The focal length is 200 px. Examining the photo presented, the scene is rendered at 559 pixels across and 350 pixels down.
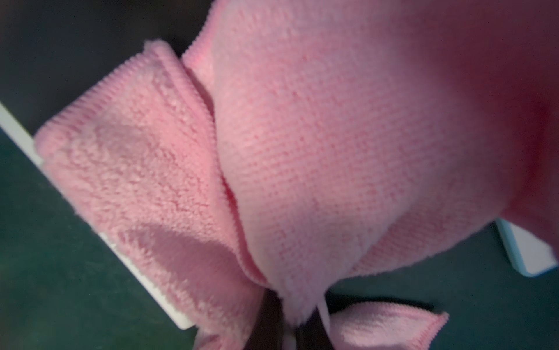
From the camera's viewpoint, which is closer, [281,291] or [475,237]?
[281,291]

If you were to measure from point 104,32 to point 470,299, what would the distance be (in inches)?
8.74

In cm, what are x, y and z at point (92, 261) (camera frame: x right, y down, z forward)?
(-10.1, 4.6, 10.7)

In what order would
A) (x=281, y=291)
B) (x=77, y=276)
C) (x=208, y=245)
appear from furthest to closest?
(x=77, y=276) → (x=208, y=245) → (x=281, y=291)

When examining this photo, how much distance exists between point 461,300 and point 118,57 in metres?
0.211

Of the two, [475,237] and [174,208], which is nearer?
[174,208]

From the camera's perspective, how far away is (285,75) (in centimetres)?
6.4

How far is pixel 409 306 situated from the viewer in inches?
4.61

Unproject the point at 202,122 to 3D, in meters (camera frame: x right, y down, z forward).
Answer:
(-0.029, -0.018, 0.076)

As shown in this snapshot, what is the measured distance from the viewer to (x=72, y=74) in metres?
0.078

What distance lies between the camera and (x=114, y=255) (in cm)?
10.6

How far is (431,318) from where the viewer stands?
0.116m

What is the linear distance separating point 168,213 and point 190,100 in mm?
45

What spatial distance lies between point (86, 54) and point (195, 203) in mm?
69

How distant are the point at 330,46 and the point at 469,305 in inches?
6.31

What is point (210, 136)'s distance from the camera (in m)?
0.076

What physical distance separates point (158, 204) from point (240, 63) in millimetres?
62

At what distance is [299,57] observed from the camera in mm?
63

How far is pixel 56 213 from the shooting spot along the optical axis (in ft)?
0.322

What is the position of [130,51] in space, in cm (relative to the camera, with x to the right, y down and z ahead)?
(-5.7, -4.4, 7.7)

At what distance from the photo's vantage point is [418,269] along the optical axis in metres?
0.110

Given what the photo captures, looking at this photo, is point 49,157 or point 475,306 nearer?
point 49,157

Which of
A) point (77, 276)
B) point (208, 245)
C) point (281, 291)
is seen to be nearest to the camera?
point (281, 291)
